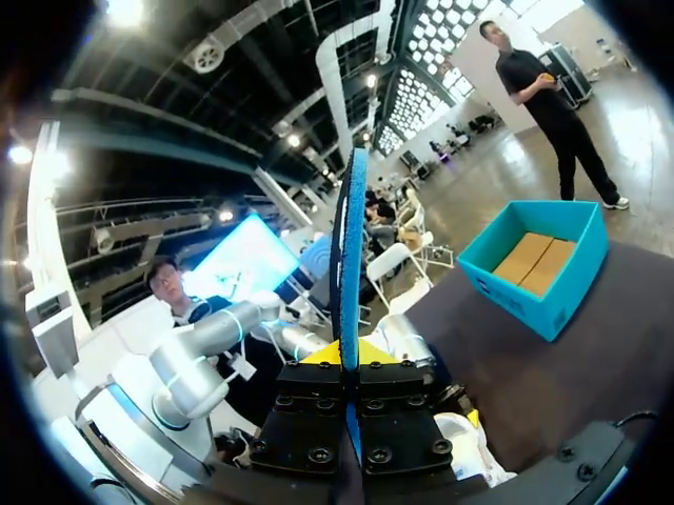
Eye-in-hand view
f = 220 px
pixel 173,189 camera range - 12 ft
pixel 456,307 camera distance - 2 ft
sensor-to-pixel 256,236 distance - 6 ft
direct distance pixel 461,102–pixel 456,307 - 27 ft
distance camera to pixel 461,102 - 18 ft
